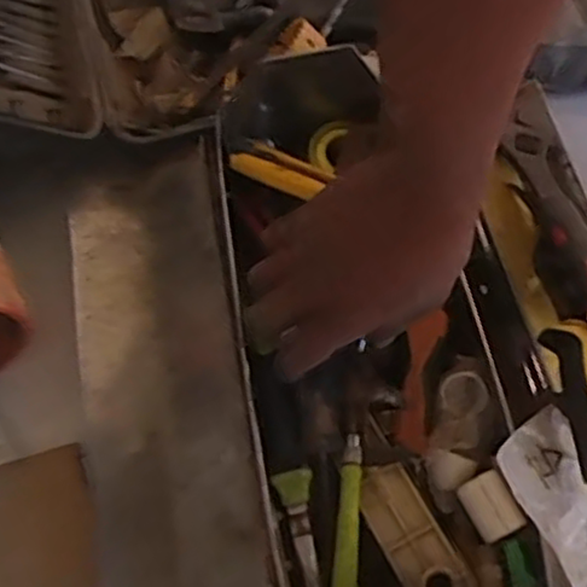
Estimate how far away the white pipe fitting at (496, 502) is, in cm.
46.6
